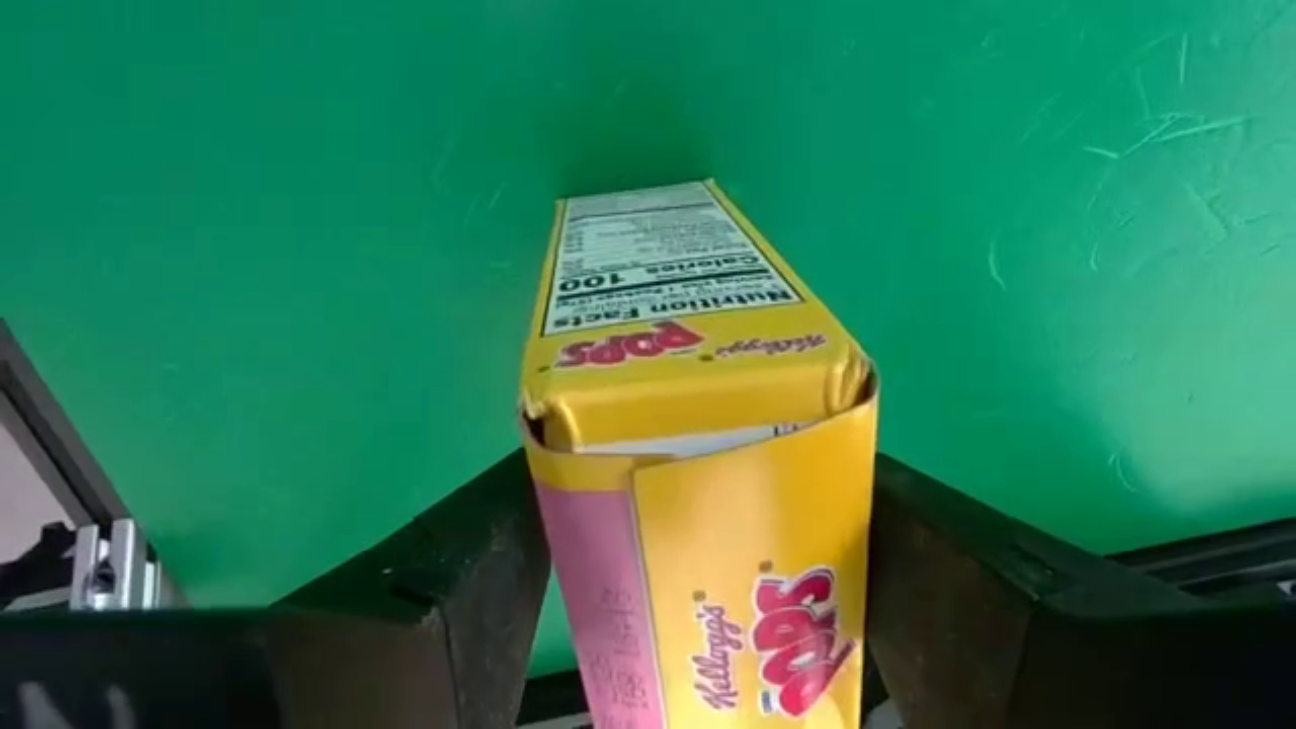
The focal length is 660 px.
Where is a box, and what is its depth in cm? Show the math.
Location: (699, 381)
Edges: (527, 454), (873, 454)
Span in pixels = 873 - 527 = 346 px
Real span ≈ 4.1 cm
Distance = focal length · real span / span in pixels = 660 · 4.1 / 346 = 7.8 cm
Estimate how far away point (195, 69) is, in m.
0.17
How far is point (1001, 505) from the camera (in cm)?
24.2
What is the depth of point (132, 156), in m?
0.18
